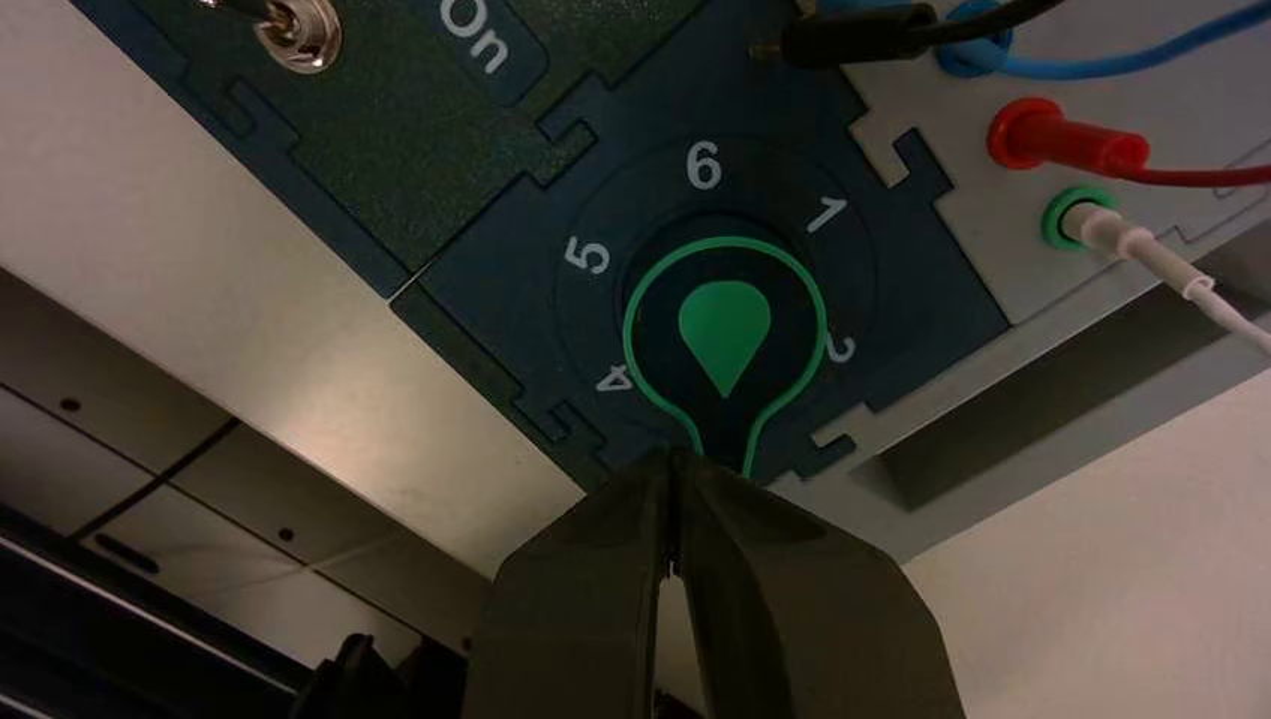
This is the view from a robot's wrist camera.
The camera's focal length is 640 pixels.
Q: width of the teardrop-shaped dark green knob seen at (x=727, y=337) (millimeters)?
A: 41 mm
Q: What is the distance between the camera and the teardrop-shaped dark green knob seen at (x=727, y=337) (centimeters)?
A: 12.9 cm
